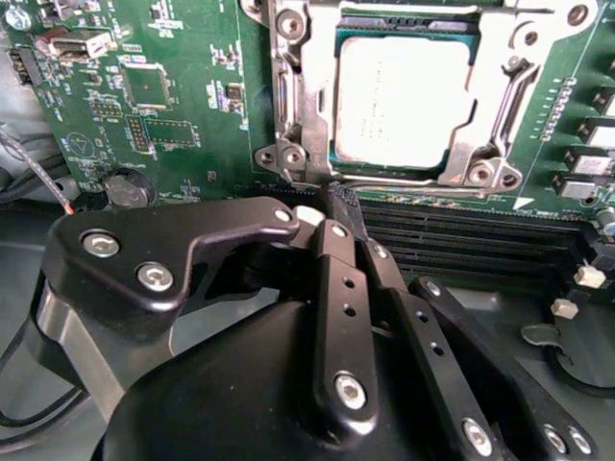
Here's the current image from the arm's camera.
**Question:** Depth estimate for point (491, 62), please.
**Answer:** approximately 11.2 centimetres

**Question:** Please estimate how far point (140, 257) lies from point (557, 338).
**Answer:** approximately 17.3 centimetres

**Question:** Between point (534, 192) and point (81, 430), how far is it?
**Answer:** approximately 19.1 centimetres

